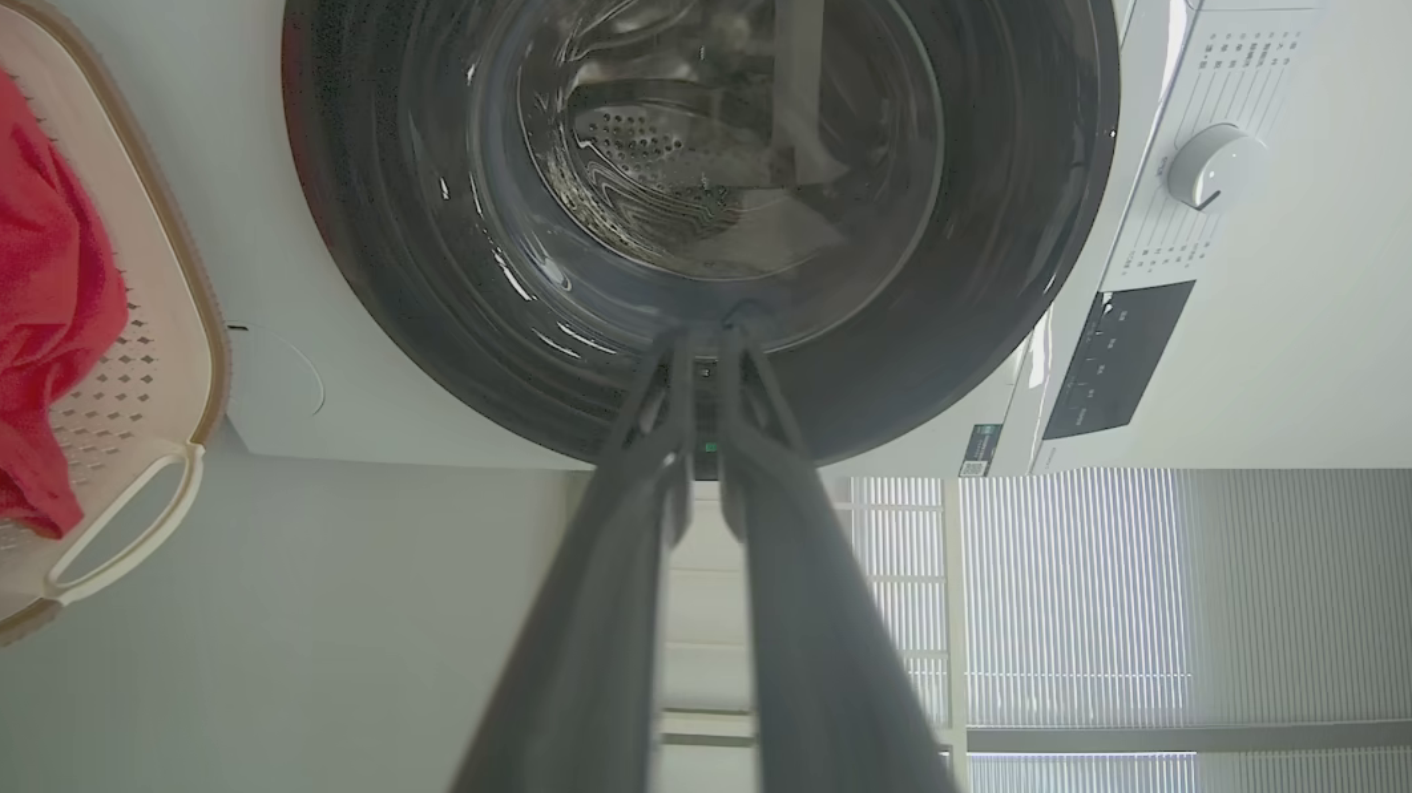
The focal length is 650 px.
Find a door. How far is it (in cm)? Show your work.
Position in the image: (353, 109)
Opposite edges: (294, 152), (1109, 152)
Apparent span = 1109 - 294 = 815 px
Physical span ~ 48.5 cm
Distance = focal length * physical span / apparent span = 650 * 48.5 / 815 = 38.7 cm
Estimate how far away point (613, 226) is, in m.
0.497
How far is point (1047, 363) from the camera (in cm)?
50.6
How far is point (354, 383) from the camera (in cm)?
55.4
